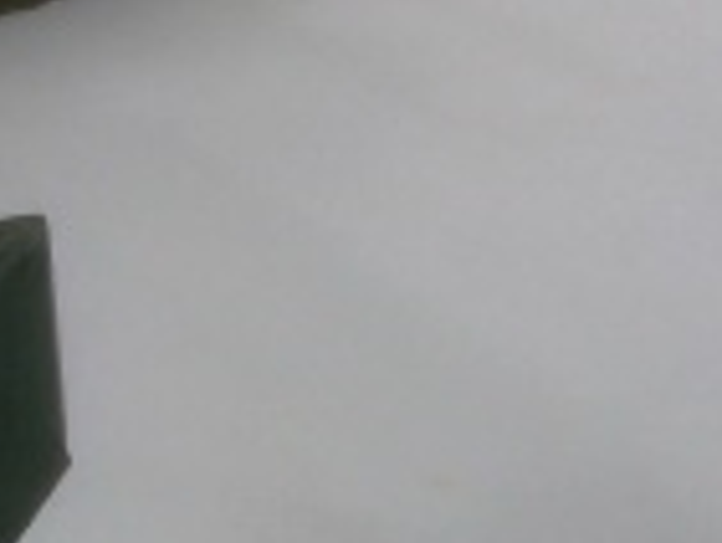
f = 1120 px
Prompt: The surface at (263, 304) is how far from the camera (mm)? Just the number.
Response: 303

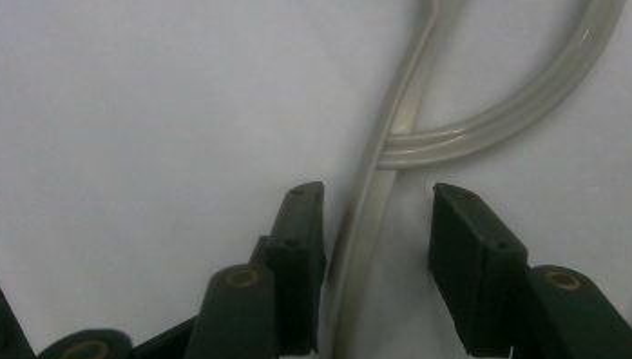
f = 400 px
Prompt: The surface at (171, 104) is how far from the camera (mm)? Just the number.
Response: 120

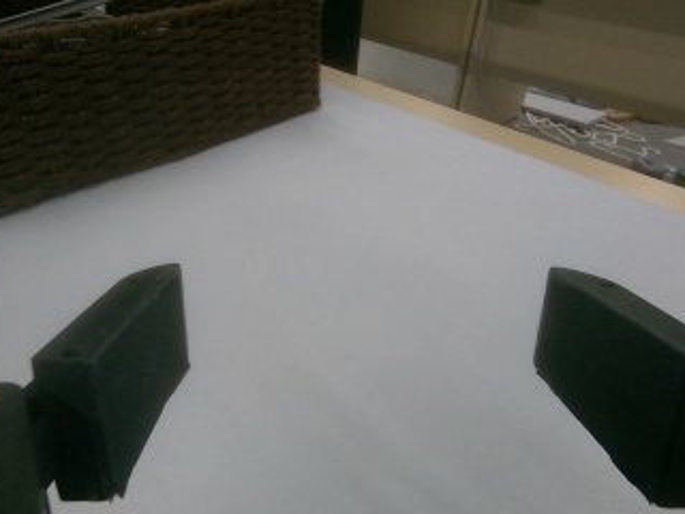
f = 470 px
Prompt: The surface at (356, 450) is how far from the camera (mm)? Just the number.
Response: 213

